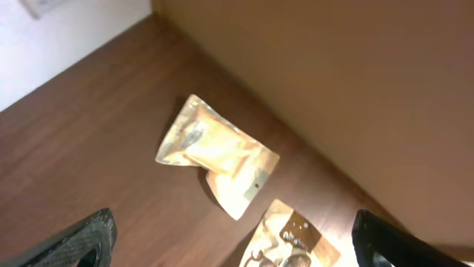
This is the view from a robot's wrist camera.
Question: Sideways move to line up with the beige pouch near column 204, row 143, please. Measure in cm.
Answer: Left 6.2 cm.

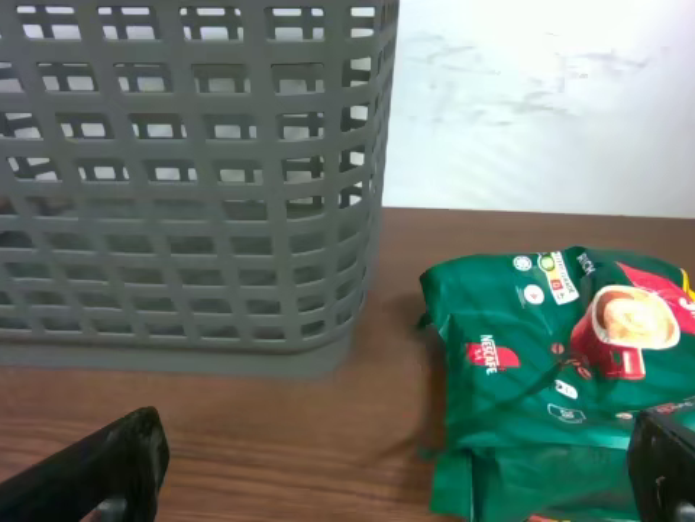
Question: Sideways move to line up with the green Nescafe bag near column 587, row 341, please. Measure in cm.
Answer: Right 11.3 cm.

